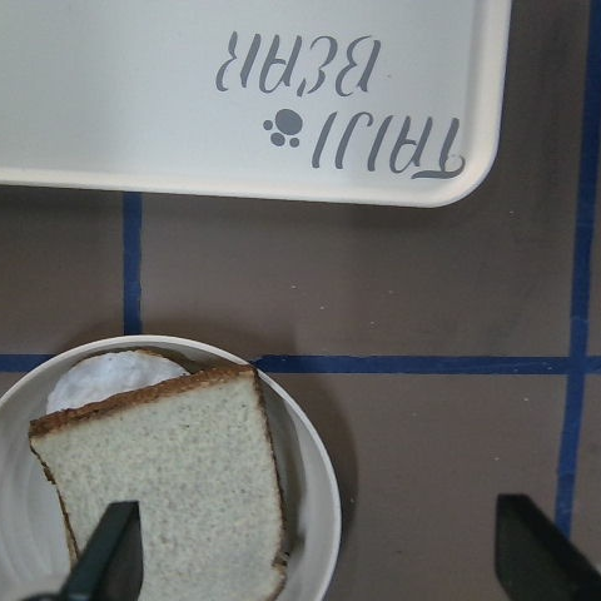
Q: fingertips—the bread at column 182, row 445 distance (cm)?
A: The gap is 13.3 cm.
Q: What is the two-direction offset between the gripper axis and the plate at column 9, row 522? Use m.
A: You'd move 0.155 m left and 0.080 m down.
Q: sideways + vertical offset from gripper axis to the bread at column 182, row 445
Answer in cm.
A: Go 5.5 cm left and 2.5 cm down.
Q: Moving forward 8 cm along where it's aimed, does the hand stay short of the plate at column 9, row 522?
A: Yes
